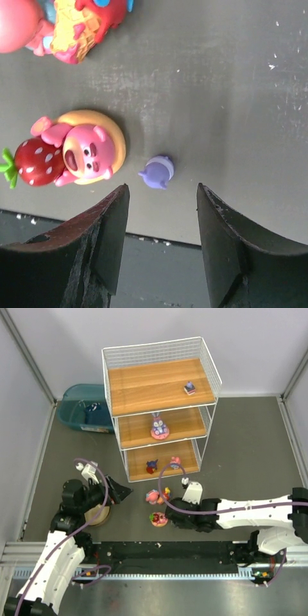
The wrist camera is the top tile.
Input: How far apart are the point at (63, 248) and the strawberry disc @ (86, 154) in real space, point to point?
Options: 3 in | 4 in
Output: 4 in
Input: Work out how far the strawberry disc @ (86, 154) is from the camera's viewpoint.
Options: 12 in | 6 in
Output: 6 in
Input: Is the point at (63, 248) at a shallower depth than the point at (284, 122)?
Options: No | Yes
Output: Yes
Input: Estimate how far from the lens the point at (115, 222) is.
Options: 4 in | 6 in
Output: 4 in
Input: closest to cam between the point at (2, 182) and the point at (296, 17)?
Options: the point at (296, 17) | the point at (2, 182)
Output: the point at (296, 17)
